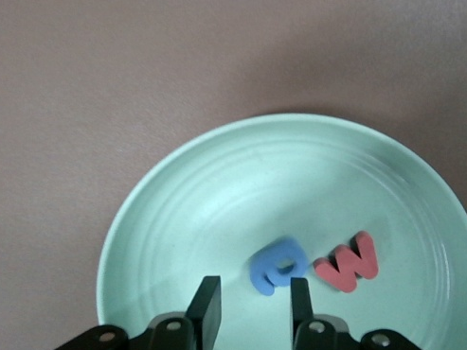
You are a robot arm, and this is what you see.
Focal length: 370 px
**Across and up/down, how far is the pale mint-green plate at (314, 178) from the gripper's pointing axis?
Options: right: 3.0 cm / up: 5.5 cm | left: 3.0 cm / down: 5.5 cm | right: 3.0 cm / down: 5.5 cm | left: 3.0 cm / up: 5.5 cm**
right: 3.0 cm / up: 5.5 cm

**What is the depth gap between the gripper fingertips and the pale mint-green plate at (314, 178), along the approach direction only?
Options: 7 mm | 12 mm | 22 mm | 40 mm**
40 mm

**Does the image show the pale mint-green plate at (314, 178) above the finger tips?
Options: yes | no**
yes

